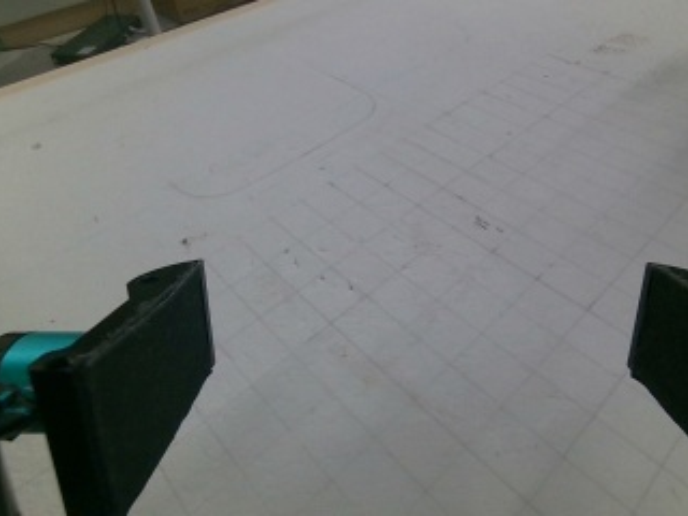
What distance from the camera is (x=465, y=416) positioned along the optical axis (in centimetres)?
16.2

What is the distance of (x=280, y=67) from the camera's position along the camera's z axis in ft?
1.192

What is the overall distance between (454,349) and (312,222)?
98mm

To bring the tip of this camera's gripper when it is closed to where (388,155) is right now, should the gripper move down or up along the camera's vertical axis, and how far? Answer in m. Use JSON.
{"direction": "up", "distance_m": 0.067}

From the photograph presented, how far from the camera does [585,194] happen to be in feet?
0.771

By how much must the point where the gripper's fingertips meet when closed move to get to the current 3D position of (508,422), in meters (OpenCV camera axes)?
(0.040, 0.050, 0.046)

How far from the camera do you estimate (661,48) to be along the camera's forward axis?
1.123 ft

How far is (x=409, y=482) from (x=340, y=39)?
1.161 feet

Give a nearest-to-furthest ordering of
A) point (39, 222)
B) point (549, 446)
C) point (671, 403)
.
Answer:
point (671, 403) < point (549, 446) < point (39, 222)

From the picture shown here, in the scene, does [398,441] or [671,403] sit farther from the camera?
[398,441]

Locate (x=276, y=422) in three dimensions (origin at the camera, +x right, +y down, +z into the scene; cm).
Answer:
(-2.4, 5.8, 16.7)

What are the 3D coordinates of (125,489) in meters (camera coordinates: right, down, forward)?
(-0.030, 0.032, 0.066)

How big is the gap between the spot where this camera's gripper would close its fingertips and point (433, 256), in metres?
0.105

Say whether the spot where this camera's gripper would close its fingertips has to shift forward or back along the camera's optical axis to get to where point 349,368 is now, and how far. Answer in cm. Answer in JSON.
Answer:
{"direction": "forward", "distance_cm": 6.6}

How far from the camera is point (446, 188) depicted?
0.248 m

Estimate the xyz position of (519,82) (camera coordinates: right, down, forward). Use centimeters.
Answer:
(12.4, -12.4, 32.1)

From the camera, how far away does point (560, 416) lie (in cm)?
15.8

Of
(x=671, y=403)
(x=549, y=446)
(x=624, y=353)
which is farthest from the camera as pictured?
(x=624, y=353)

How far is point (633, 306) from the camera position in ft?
0.611

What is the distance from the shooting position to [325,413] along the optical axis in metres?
0.167

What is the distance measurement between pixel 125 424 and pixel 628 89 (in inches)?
14.03

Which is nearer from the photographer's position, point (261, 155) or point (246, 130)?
point (261, 155)

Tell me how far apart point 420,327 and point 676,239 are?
13.2 centimetres

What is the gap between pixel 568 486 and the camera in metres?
0.143

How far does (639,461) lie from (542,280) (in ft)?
0.259

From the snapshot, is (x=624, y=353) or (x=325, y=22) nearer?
(x=624, y=353)

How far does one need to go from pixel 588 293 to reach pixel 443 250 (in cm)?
6.5
